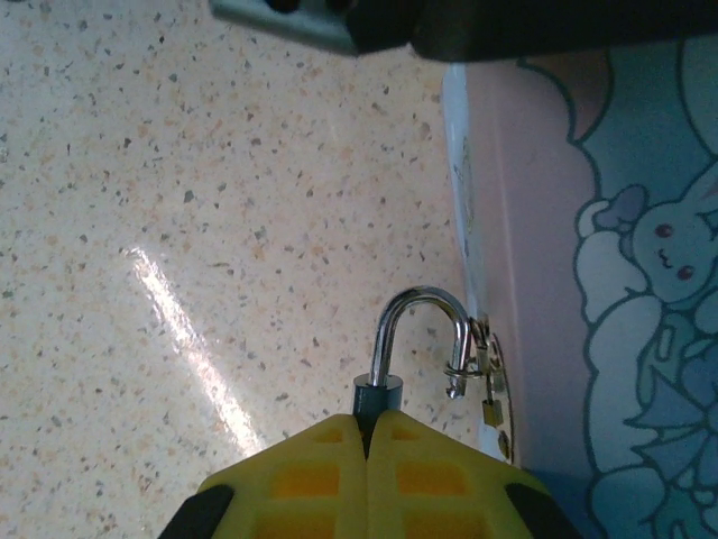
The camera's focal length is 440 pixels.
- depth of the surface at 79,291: 15.0 centimeters.
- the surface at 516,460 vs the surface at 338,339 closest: The surface at 516,460.
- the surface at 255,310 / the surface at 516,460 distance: 9.7 centimeters.
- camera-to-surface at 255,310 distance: 14.5 centimeters.
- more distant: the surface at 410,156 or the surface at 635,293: The surface at 410,156.
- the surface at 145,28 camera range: 14.3 centimeters.
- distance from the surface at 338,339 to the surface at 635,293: 9.7 centimeters.
